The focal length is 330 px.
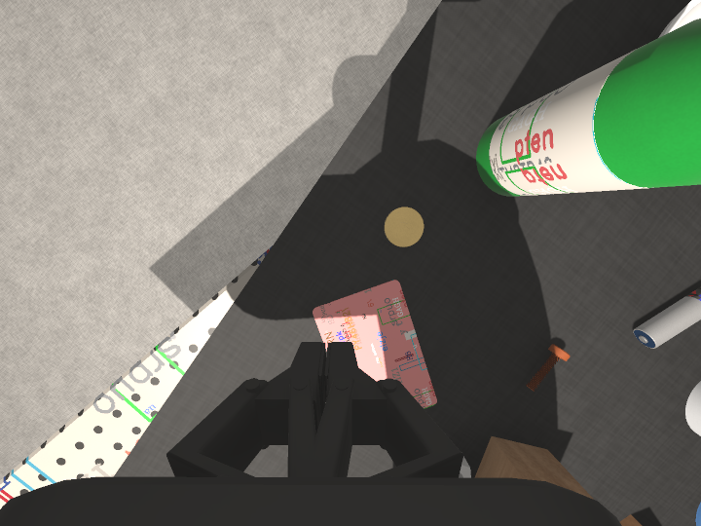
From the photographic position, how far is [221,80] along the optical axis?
855 mm

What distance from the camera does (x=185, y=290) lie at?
3.070 ft

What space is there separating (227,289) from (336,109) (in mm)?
824

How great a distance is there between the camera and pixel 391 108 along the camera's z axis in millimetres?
178

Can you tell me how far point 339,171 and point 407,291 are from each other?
0.079 m

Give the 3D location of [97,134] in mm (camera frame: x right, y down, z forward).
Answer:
(-654, -331, 852)

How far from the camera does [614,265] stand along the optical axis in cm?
20.4

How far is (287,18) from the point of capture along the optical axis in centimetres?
84.4

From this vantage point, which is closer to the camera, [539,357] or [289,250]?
[289,250]

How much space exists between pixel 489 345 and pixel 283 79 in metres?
0.890

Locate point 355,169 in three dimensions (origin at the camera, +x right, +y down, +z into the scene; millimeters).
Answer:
(3, -52, 181)

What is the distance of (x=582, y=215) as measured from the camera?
197mm

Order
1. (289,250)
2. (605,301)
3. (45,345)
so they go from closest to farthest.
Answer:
(289,250) < (605,301) < (45,345)

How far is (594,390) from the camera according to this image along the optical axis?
0.217m

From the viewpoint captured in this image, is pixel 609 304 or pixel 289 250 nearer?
pixel 289 250

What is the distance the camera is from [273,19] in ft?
2.763

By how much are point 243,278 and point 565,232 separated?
0.628 feet
